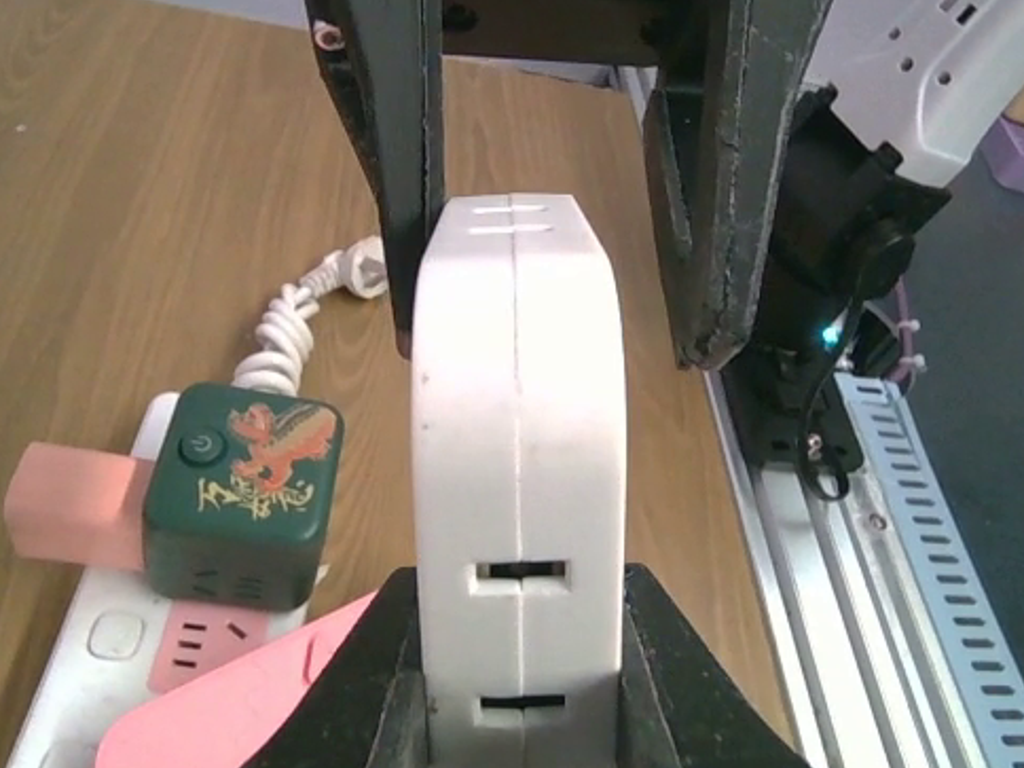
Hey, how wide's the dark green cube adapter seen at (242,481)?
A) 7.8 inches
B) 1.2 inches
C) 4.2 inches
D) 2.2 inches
D
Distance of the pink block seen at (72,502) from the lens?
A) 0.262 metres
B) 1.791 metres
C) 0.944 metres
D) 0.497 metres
A
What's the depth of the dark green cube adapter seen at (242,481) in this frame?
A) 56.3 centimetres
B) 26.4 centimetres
B
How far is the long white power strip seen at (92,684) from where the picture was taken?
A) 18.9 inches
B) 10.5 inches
B
